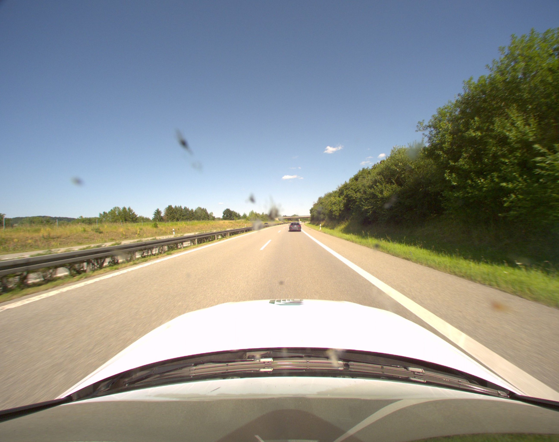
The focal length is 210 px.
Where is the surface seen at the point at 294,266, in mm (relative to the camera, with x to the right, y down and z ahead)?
(381, 1562, 7074)

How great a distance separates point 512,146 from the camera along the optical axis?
25.4 feet

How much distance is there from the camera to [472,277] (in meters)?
5.35

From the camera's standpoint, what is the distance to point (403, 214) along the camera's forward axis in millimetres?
16152

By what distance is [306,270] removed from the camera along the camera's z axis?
6529 mm

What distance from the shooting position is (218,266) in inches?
280

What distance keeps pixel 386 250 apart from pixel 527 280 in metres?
5.71

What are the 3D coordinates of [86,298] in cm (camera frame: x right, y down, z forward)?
(-396, 157, 421)

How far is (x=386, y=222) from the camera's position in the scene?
57.2ft

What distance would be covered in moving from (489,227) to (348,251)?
259 inches

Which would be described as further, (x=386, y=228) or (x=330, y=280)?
(x=386, y=228)

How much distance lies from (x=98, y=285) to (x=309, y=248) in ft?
29.2

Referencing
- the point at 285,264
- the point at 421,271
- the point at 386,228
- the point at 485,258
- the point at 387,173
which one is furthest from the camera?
the point at 386,228

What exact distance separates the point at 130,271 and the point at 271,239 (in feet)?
39.1

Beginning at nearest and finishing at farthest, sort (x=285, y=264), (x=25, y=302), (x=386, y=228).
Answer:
(x=25, y=302), (x=285, y=264), (x=386, y=228)

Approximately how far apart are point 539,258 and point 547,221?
6.73 feet

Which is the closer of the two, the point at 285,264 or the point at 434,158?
the point at 285,264

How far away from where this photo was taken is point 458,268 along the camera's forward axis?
19.6ft

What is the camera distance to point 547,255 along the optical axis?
6849mm

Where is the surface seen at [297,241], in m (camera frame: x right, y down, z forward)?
(1.05, 1.61, 15.81)

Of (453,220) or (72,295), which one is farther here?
(453,220)

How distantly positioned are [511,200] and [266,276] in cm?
831

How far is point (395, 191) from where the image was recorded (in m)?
16.4
